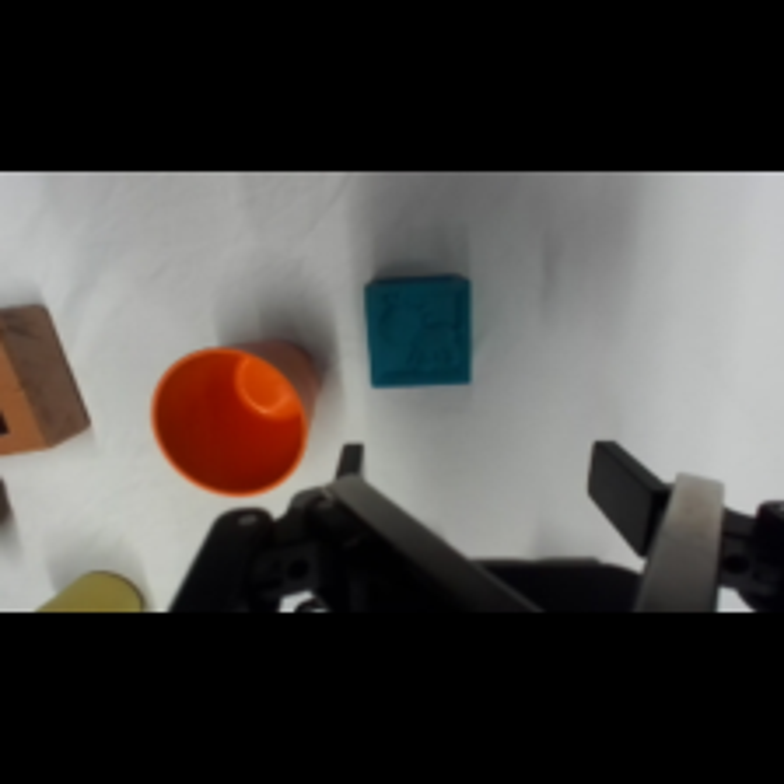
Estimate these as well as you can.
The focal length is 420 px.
Is it the blue cube or the wooden block at [43, 407] that's farther from the camera?
That would be the wooden block.

Grasp planning: width of the blue cube?
Close to 5.2 centimeters.

